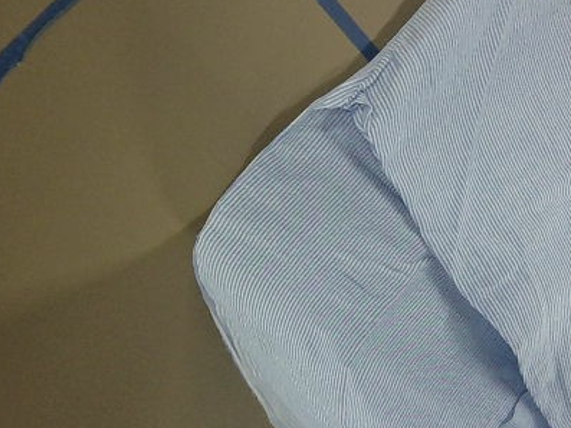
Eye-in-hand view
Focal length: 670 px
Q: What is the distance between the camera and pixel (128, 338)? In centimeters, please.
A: roughly 37.6 cm
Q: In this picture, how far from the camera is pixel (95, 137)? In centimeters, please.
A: roughly 36.0 cm
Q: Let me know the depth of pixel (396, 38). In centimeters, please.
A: roughly 41.2 cm
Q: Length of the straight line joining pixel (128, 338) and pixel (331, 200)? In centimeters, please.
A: roughly 14.2 cm
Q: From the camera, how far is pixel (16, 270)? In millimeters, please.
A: roughly 353 mm
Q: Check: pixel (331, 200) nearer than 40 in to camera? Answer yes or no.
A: yes
